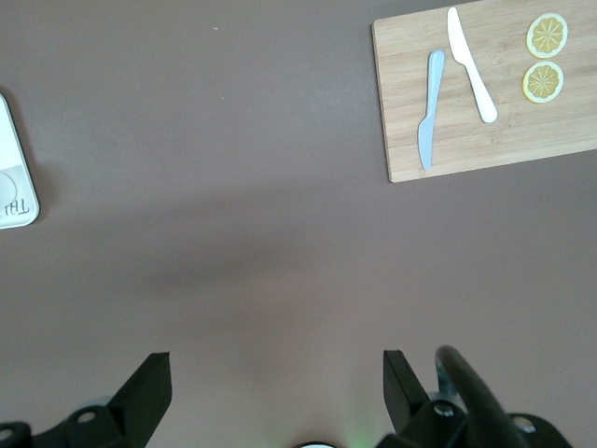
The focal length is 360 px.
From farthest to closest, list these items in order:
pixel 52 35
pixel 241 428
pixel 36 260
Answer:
pixel 241 428, pixel 36 260, pixel 52 35

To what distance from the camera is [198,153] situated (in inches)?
22.36

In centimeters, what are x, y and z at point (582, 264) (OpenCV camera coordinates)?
(48.1, 6.7, 61.0)

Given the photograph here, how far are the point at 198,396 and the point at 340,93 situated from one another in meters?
0.585

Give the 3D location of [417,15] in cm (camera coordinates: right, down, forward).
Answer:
(16.9, -30.4, 51.7)

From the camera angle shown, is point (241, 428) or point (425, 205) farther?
point (241, 428)

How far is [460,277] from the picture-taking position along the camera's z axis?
614 mm

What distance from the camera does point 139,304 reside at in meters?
0.624

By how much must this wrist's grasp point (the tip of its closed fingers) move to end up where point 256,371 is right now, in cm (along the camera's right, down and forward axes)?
(-6.8, 20.4, 48.9)

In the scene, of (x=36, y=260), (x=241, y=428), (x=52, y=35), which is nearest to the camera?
(x=52, y=35)

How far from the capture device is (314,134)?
0.562 m

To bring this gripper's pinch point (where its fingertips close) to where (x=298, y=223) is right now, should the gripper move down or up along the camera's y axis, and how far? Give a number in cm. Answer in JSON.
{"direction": "up", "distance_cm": 6.3}

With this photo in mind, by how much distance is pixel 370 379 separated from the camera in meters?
0.658

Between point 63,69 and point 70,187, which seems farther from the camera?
point 70,187

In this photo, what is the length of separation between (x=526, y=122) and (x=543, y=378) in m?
0.464

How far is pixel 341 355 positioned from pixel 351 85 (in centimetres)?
45.6

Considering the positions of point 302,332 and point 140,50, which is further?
point 302,332

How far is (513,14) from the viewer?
518 mm

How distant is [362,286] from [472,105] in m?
0.333

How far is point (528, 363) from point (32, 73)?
0.959 m

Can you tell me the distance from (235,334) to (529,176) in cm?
55.8

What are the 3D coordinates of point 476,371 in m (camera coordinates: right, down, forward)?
(0.321, 0.266, 0.655)

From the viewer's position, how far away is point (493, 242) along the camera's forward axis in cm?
60.1

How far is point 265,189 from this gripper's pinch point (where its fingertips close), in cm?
43.6

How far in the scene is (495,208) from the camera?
0.588 meters

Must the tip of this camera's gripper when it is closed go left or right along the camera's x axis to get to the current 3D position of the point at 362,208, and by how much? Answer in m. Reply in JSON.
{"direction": "right", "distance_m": 0.111}

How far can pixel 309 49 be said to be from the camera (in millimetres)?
535
